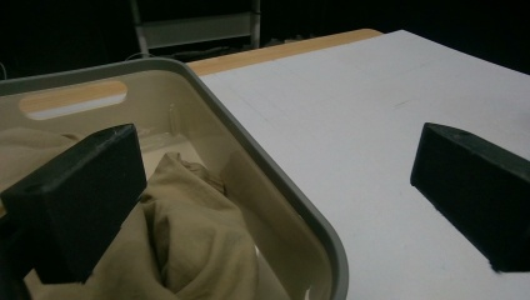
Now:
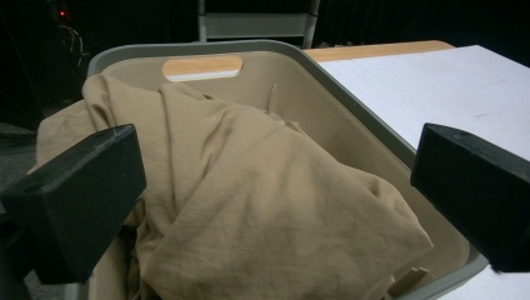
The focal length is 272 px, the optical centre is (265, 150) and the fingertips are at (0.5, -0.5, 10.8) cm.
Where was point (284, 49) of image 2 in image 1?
[169, 66]
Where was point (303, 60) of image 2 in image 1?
[188, 77]
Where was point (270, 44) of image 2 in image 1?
[153, 62]
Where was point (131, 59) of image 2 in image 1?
out of view
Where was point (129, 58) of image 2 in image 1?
out of view
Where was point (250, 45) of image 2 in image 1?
[130, 67]
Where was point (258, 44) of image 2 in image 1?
[138, 64]
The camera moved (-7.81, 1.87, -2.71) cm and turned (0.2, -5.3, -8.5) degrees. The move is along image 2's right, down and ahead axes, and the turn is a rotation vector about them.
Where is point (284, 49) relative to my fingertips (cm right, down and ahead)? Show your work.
Same point in image 1: (169, 66)
Lens distortion: small
Without the rotation = (169, 66) rotated by (-0.2, 5.3, 8.5) degrees = (209, 58)
Shift in x = 209 - 284 = -75 px
Pixels from centre = 209 - 265 = -56 px
Depth = (focal length · move right - pixels from centre · move ahead) / shift = (272 · (-7.81) - (-56) · (-2.71)) / (-75) = (-2124.32 - 151.76) / (-75) = -2276.08 / (-75) = 30.3 cm
Right of the camera = (x - centre x) · depth / focal length = (284 - 265) · 30.3 / 272 = 2.1 cm
Down from the camera = (y - centre y) · depth / focal length = (49 - 150) · 30.3 / 272 = -11.3 cm
From the fingertips = (right, down, depth) - fingertips = (2.1, -11.3, 30.3) - (0.5, -0.5, 10.8) = (1.6, -10.8, 19.5) cm
Between the fingers? no
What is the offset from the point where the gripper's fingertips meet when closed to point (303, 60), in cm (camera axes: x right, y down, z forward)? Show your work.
Same point in image 1: (188, 77)
Lens distortion: small
Without the rotation = (188, 77) rotated by (-0.2, 5.3, 8.5) degrees = (226, 71)
Shift in x = 226 - 303 = -77 px
Pixels from centre = 226 - 265 = -39 px
Depth = (focal length · move right - pixels from centre · move ahead) / shift = (272 · (-7.81) - (-39) · (-2.71)) / (-77) = (-2124.32 - 105.69) / (-77) = -2230.01 / (-77) = 29.0 cm
Right of the camera = (x - centre x) · depth / focal length = (303 - 265) · 29.0 / 272 = 4.1 cm
Down from the camera = (y - centre y) · depth / focal length = (60 - 150) · 29.0 / 272 = -9.6 cm
From the fingertips = (right, down, depth) - fingertips = (4.1, -9.6, 29.0) - (0.5, -0.5, 10.8) = (3.6, -9.1, 18.2) cm
Between the fingers? no
